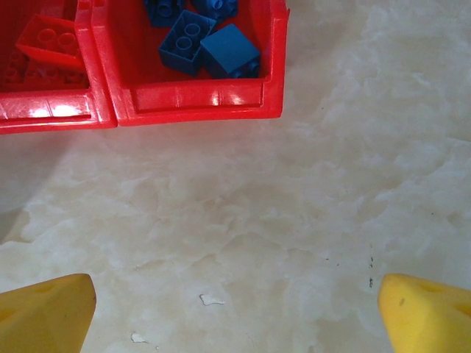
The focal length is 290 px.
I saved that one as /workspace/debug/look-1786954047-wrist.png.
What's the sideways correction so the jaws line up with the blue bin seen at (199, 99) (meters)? 0.025 m left.
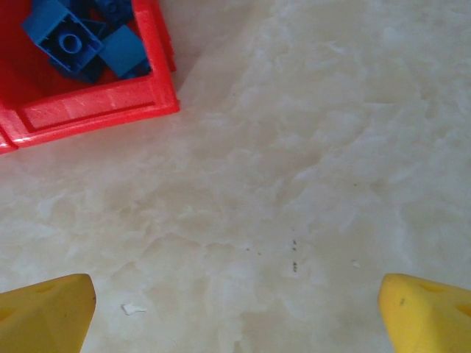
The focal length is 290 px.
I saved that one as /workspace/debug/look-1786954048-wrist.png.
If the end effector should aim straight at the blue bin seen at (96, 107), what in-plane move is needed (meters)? 0.097 m left, 0.031 m up.
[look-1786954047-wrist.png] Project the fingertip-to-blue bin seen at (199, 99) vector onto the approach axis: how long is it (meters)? Around 0.141 m.
